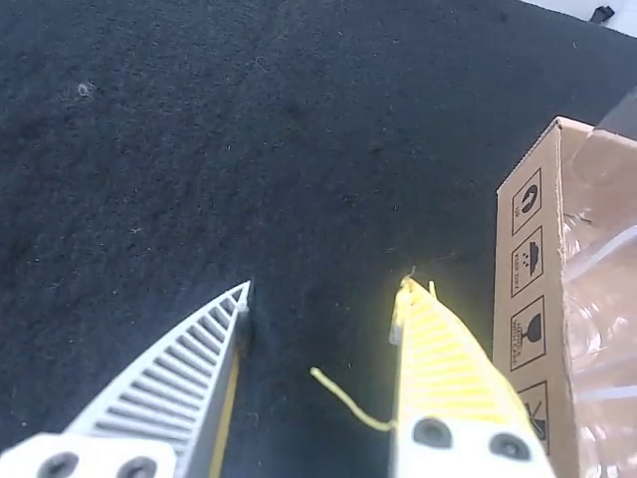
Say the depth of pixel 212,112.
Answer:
approx. 8.8 in
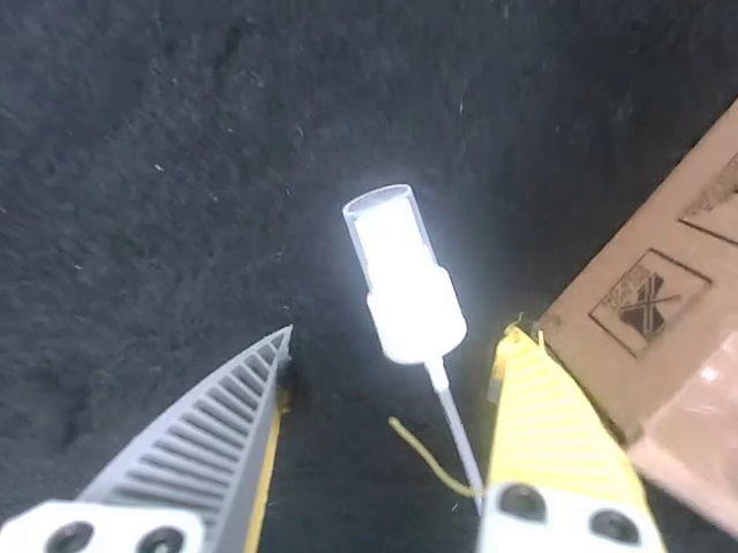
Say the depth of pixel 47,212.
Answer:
approx. 5.5 in
